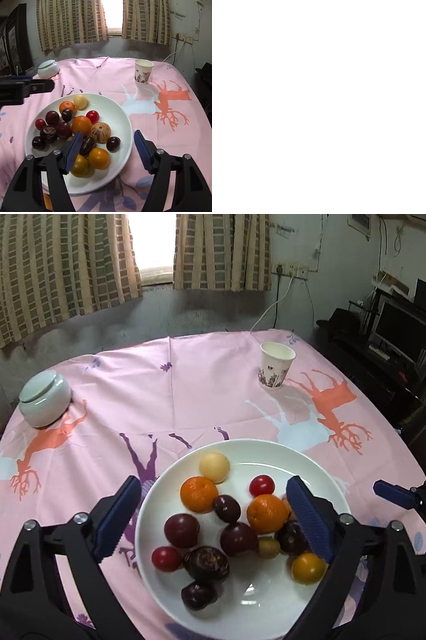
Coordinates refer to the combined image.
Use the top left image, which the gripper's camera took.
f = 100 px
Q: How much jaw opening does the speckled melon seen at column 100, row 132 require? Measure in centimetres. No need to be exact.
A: Probably around 4 centimetres.
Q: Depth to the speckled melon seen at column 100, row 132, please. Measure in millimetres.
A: Estimated at 183 millimetres.
